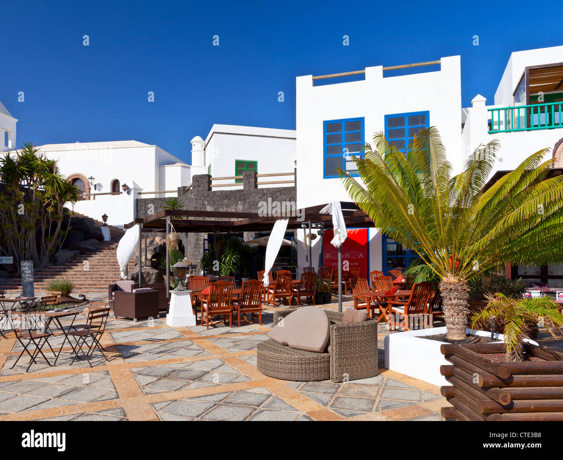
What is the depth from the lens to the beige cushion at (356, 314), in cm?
559.0
